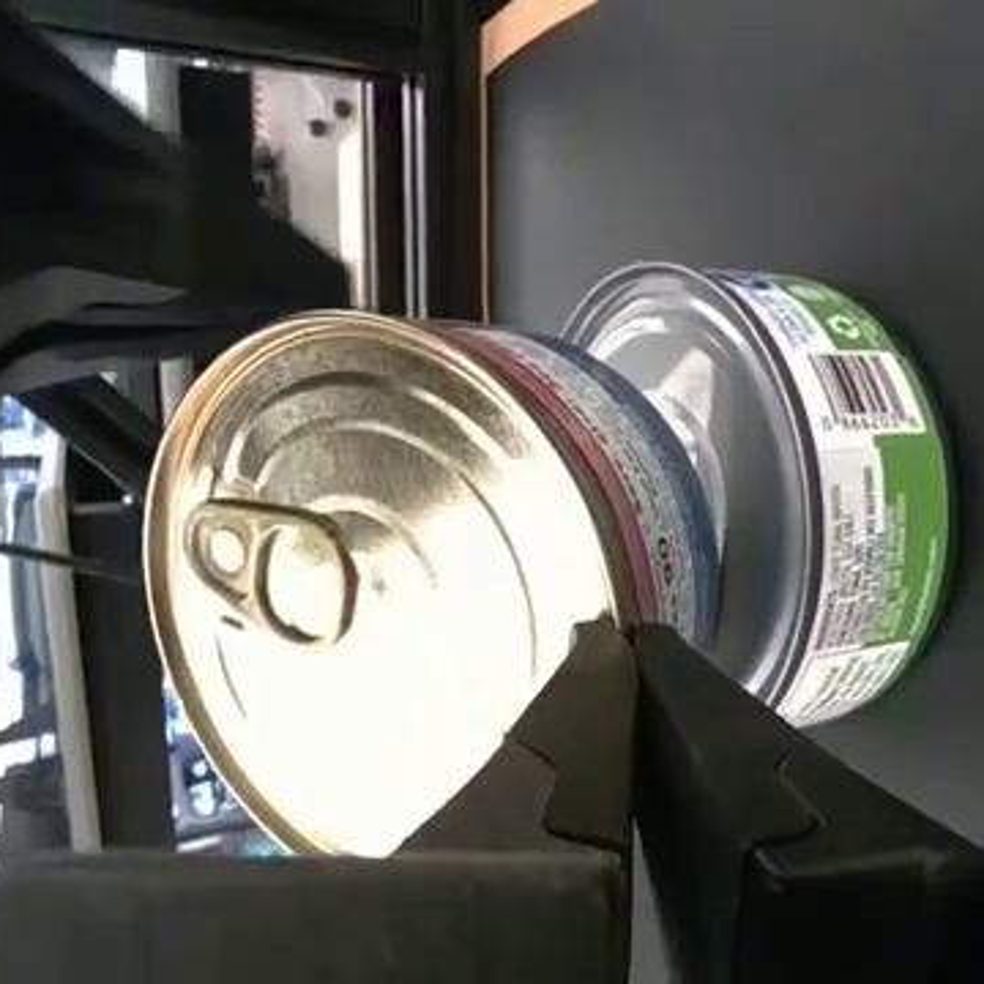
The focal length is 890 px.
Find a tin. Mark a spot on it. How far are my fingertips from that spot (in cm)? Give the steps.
Where the fingertips would meet: pixel (644, 655), depth: about 11.0 cm
Tin: pixel (777, 378), depth: about 12.1 cm
Forward = object depth - fingertip depth = 12.1 - 11.0 = 1.1 cm
Right of the fingertips: about 1.9 cm
Down from the fingertips: about -3.6 cm
Distance = sqrt(forward^2 + right^2 + down^2) = sqrt(1.1^2 + 1.9^2 + (-3.6)^2) = 4.2 cm
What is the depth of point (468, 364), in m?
0.108
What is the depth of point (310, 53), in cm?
25.6
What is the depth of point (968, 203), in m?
0.127
